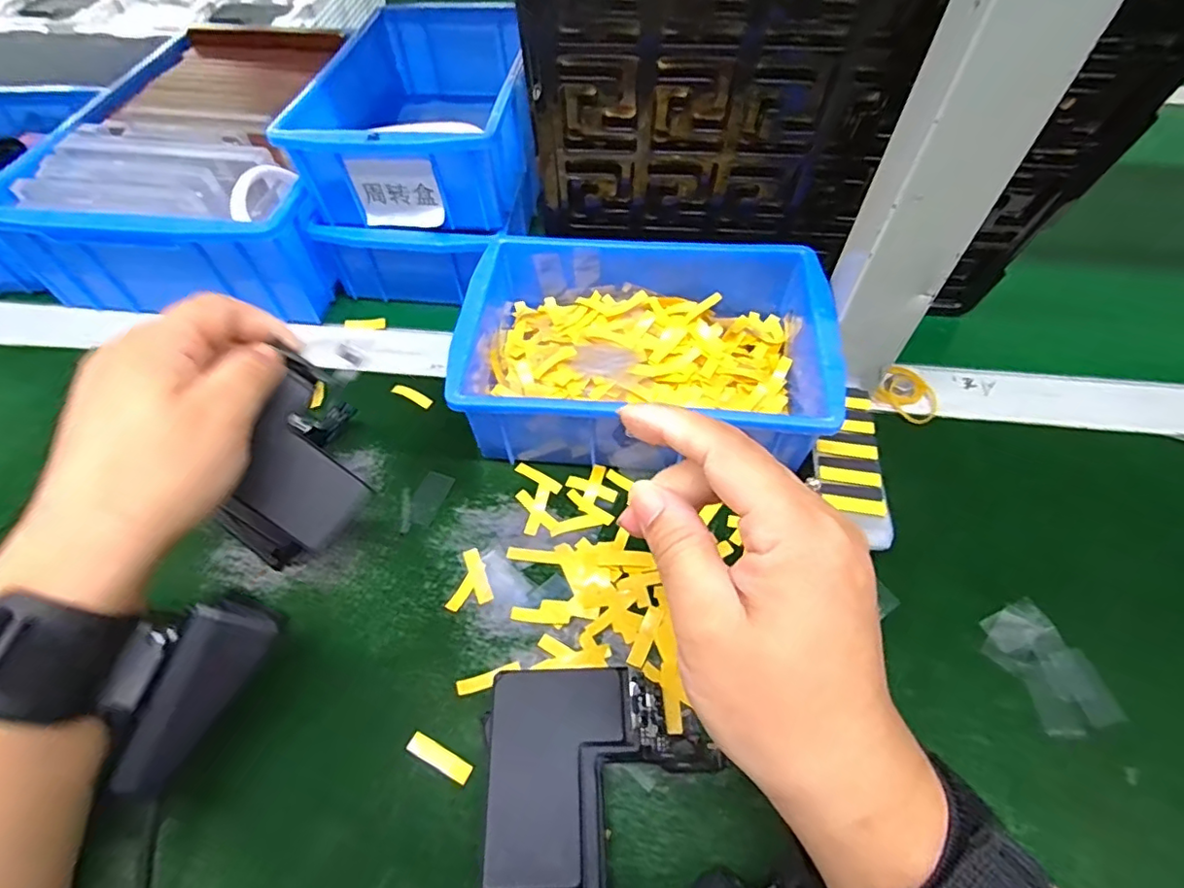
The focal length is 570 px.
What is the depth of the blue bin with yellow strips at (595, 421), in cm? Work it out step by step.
Edges: (449, 354), (846, 366)
Real size: about 23.4 cm
Size in pixels = sqrt((846 - 449)^2 + (366 - 354)^2) = 397 px
Depth = focal length * real size / size in pixels = 570 * 23.4 / 397 = 33.6 cm
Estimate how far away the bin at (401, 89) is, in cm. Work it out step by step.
Edges: (267, 130), (531, 128)
Real size: about 18.2 cm
Size in pixels = sqrt((531 - 267)^2 + (130 - 128)^2) = 264 px
Depth = focal length * real size / size in pixels = 570 * 18.2 / 264 = 39.3 cm
